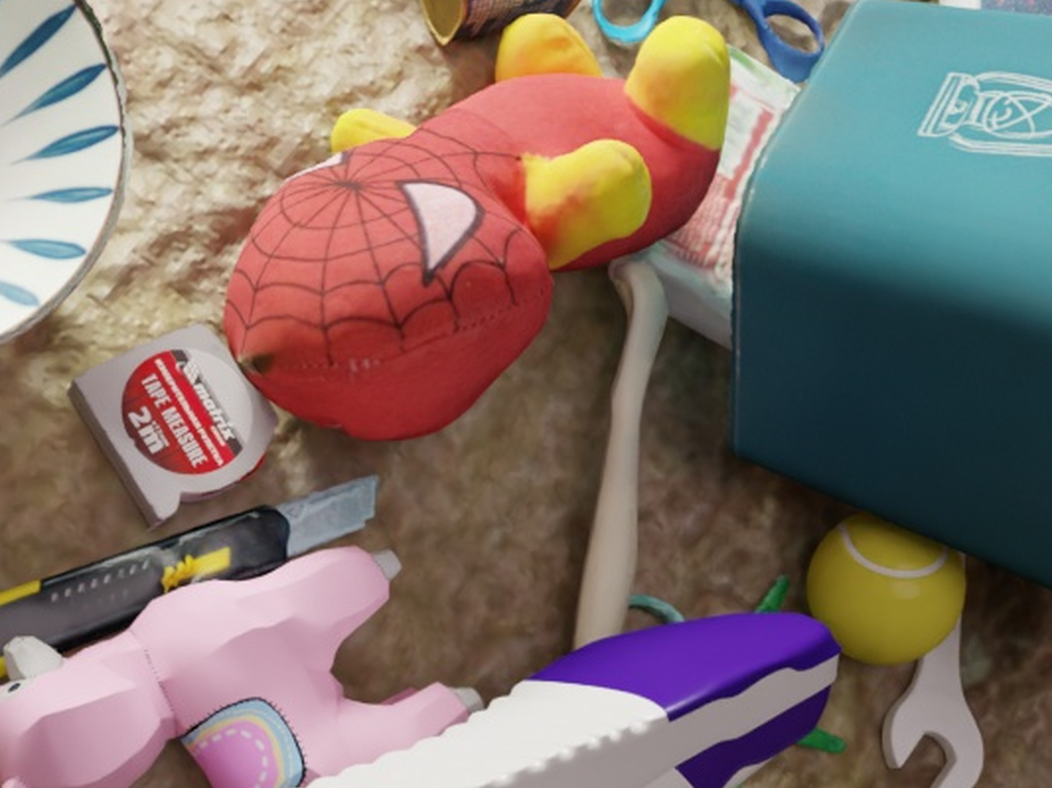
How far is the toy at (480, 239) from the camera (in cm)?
67.6
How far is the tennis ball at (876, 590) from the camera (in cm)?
75.1
